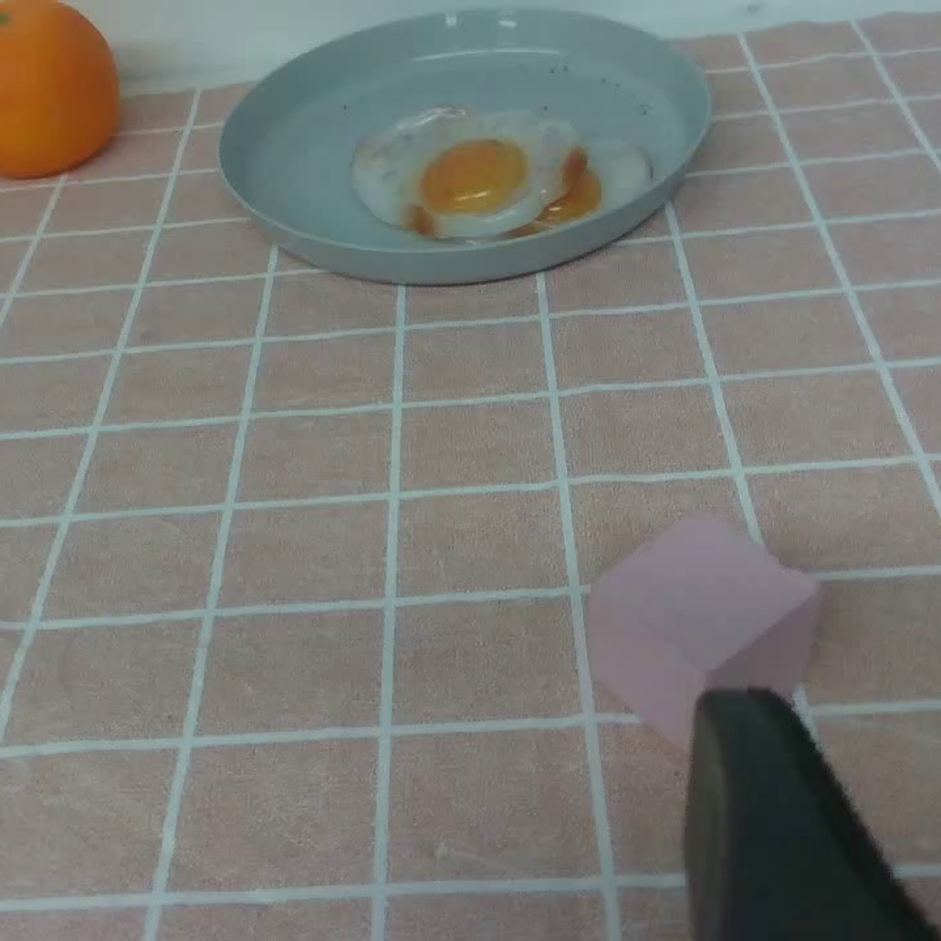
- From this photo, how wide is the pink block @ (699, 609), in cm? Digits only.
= 5.1
